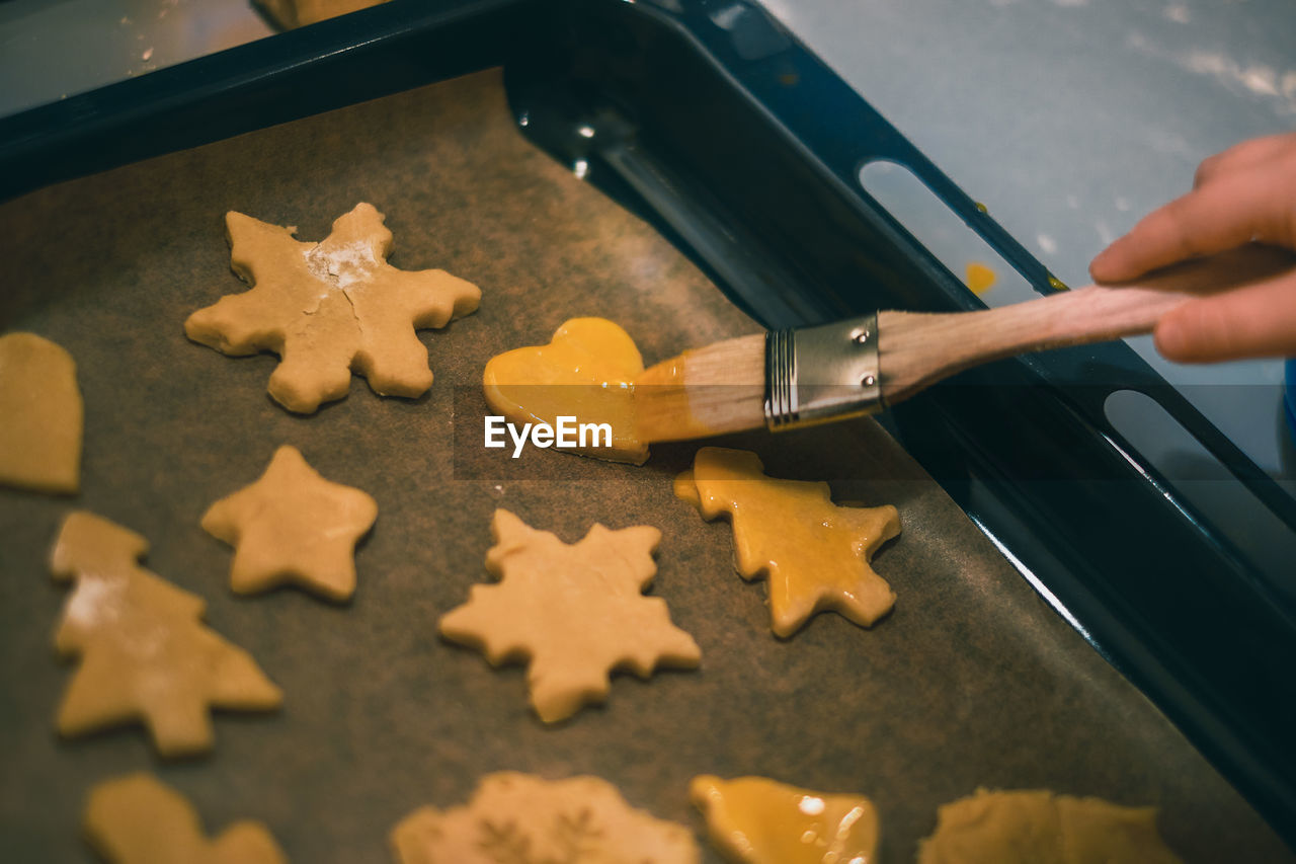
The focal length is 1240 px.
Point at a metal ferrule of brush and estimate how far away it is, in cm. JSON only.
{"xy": [822, 374], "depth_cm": 30.7}
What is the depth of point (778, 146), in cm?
35.8
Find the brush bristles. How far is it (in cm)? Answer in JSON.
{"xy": [703, 392], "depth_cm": 31.6}
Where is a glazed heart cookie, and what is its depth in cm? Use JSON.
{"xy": [573, 386], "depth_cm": 33.8}
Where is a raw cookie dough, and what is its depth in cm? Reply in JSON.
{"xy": [542, 828], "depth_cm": 27.6}
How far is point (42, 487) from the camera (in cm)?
29.6
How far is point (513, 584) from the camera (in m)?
0.305
